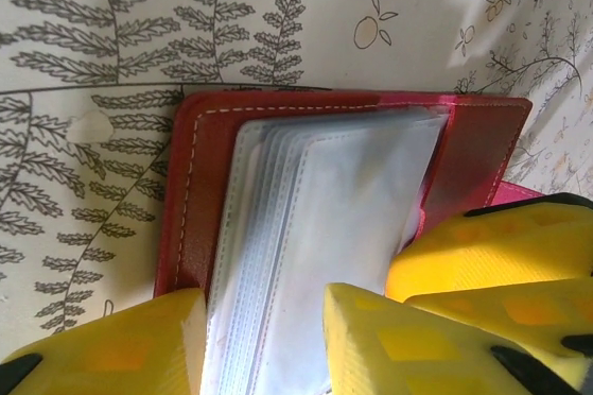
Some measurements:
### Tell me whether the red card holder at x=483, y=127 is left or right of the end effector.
right

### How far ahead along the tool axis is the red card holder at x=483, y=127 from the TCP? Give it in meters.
about 0.071 meters

